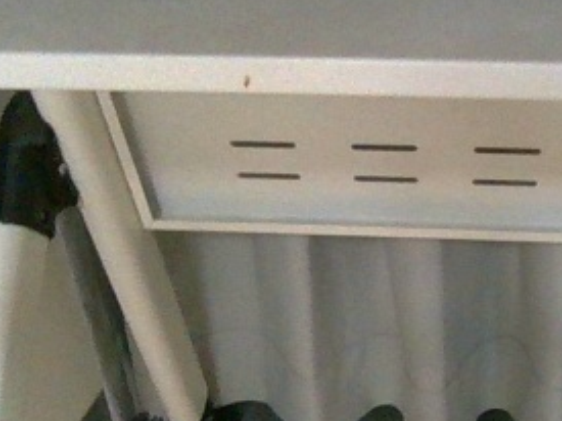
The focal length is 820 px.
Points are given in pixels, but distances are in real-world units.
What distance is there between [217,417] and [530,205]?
389 mm

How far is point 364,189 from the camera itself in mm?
661

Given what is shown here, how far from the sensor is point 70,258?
74.5 centimetres

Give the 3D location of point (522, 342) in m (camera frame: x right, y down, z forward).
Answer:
(0.228, 0.125, 0.747)

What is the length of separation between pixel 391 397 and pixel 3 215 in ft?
1.342

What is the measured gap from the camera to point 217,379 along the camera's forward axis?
84.9cm

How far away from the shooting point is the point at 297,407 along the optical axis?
797 millimetres

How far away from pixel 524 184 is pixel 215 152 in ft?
0.798

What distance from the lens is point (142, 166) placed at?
0.668m

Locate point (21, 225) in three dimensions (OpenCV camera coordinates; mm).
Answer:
(-172, 11, 581)

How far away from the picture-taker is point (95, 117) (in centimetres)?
59.2

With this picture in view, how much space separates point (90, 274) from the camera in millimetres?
773

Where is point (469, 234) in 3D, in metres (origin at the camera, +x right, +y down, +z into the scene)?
(0.155, 0.019, 0.659)

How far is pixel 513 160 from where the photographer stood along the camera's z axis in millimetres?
609

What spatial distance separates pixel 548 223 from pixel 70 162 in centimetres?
36.5

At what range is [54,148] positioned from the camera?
599 mm

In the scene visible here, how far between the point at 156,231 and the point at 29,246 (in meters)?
0.177
